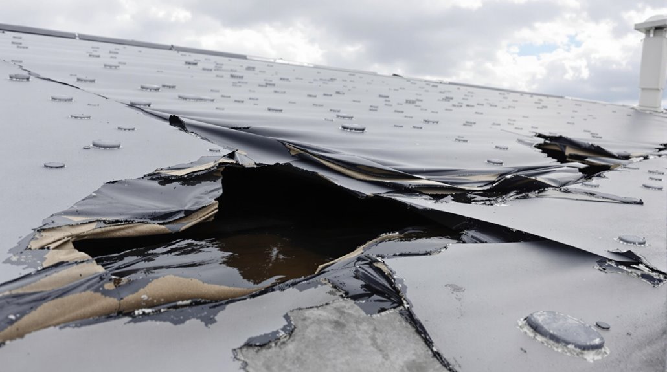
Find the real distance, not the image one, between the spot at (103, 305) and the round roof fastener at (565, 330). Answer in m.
0.442 metres
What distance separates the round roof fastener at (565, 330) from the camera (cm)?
66.9 centimetres
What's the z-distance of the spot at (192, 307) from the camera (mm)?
680 millimetres
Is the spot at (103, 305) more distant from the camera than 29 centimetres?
yes
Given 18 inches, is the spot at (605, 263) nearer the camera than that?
no
